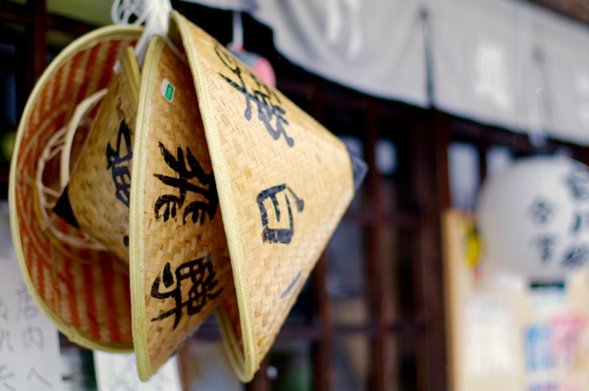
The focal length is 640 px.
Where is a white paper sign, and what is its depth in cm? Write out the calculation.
Location: (488, 336)
Opposite edges: (485, 295), (491, 374)
Apparent span = sqrt((491 - 485)**2 + (374 - 295)**2) = 79 px
Real span ~ 26.0 cm
Depth = focal length * real span / apparent span = 640 * 26.0 / 79 = 210.6 cm
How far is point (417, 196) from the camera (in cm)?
215.3
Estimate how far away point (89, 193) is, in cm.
96.0
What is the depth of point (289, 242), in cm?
92.9
